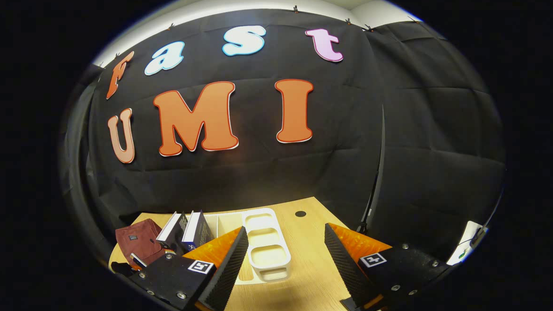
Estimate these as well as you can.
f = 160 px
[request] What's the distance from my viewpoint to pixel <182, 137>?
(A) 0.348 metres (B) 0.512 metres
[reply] B
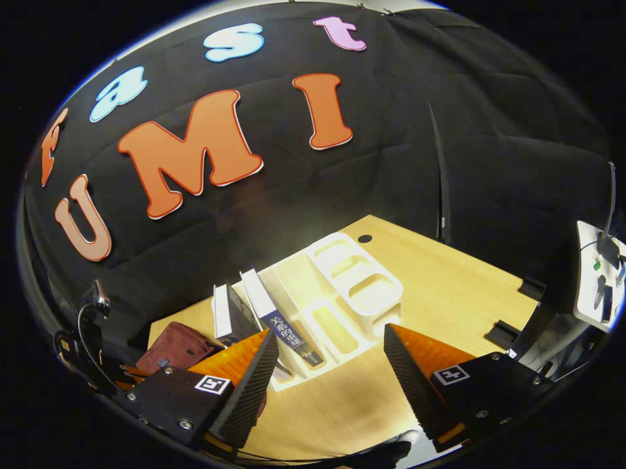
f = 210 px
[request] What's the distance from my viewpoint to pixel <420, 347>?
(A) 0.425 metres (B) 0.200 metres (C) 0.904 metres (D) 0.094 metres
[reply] D
